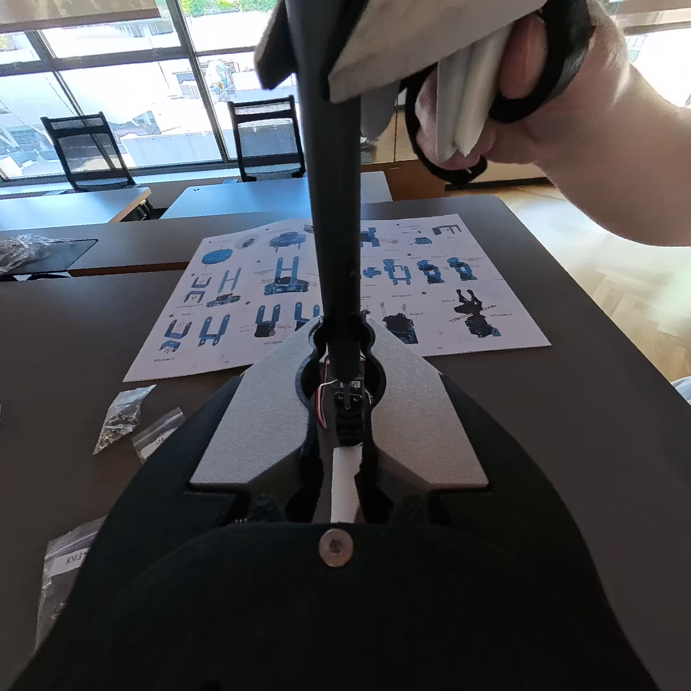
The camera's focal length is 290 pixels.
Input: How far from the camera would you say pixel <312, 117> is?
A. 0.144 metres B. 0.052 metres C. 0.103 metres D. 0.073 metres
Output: D. 0.073 metres
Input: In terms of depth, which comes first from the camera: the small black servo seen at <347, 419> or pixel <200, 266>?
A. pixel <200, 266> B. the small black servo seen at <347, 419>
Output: B. the small black servo seen at <347, 419>
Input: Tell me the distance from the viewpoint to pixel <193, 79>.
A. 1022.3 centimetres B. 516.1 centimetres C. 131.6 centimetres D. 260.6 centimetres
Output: D. 260.6 centimetres
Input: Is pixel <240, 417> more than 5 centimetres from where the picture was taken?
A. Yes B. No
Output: A. Yes
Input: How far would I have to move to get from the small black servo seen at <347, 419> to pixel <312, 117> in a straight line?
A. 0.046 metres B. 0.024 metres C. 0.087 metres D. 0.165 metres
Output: D. 0.165 metres
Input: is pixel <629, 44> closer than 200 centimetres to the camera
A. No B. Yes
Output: A. No
